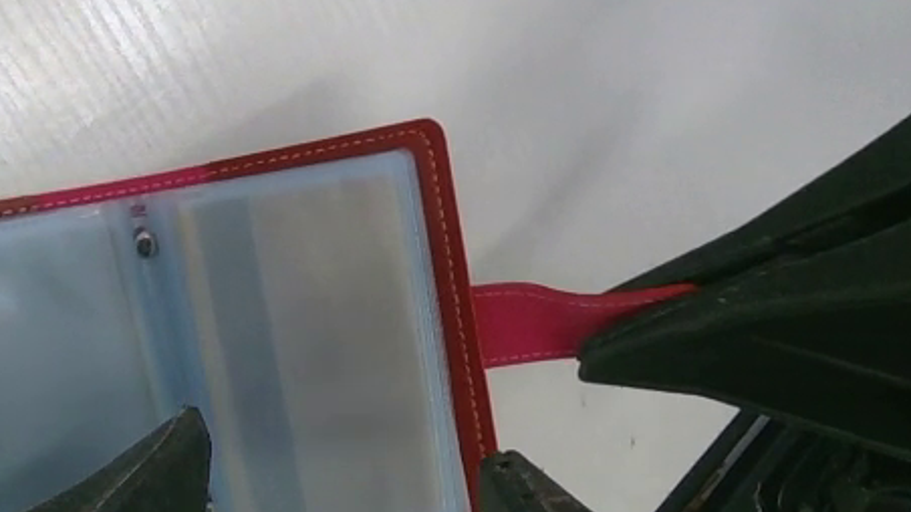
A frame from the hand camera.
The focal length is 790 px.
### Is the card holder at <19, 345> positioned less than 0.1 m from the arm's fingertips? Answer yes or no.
Yes

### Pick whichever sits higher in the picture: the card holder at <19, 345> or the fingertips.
The card holder at <19, 345>

